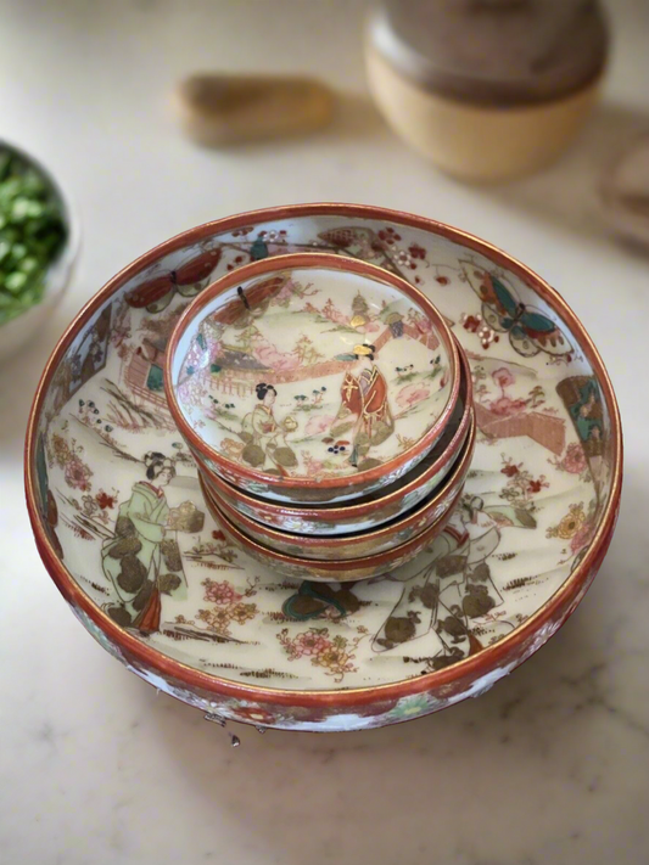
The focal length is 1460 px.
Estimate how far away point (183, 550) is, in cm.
56.6
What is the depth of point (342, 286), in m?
0.58
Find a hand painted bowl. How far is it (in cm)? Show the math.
Location: (308, 623)
Edge pixels: (31, 511), (620, 472)
Size in the image = sqrt((620 - 31)^2 + (511 - 472)^2) = 590 px
Real size: about 22.8 cm
Depth = focal length * real size / size in the image = 1460 * 22.8 / 590 = 56.4 cm
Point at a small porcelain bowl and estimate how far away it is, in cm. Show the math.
Location: (311, 377)
Edge pixels: (164, 377), (459, 377)
Size in the image = 459 - 164 = 295 px
Real size: about 11.5 cm
Depth = focal length * real size / size in the image = 1460 * 11.5 / 295 = 56.9 cm
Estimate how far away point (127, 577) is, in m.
0.55
